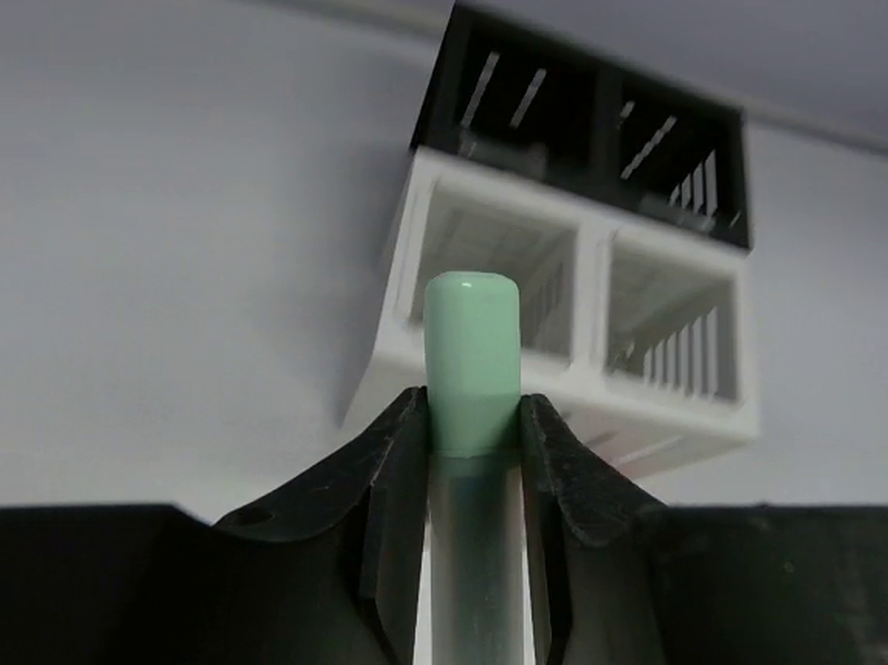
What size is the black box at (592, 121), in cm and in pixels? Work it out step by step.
Physical size ≈ 19.4 cm
Opposite edges: (432, 73), (743, 168)
Size in pixels = √((743 - 432)² + (168 - 73)²) = 325 px
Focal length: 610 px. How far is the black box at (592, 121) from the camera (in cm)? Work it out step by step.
Depth = focal length · physical size / size in pixels = 610 · 19.4 / 325 = 36.4 cm
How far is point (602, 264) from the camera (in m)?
0.30
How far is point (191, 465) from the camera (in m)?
0.32
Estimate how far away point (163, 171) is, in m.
0.38
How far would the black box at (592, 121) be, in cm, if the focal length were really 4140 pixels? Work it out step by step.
Depth = focal length · physical size / size in pixels = 4140 · 19.4 / 325 = 247.1 cm
